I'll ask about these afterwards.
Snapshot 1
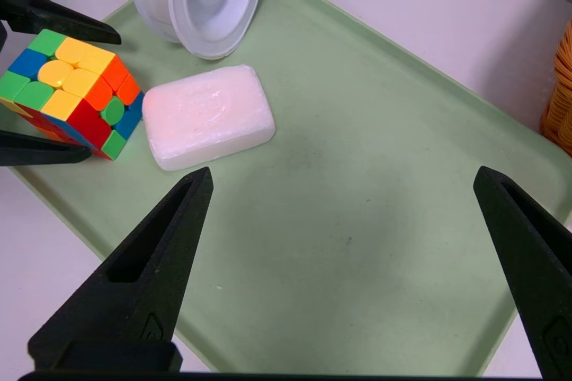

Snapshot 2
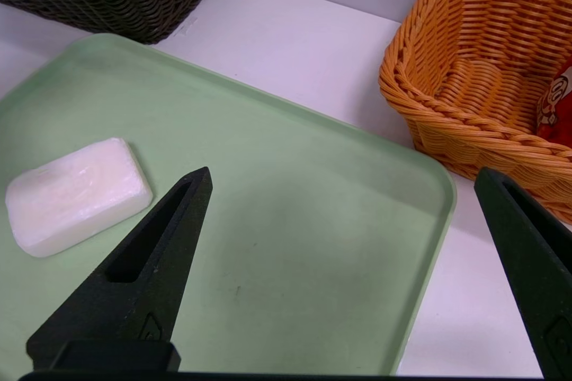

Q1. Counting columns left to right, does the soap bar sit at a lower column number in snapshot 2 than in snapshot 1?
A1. Yes

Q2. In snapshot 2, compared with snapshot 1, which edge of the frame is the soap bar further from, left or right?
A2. Right

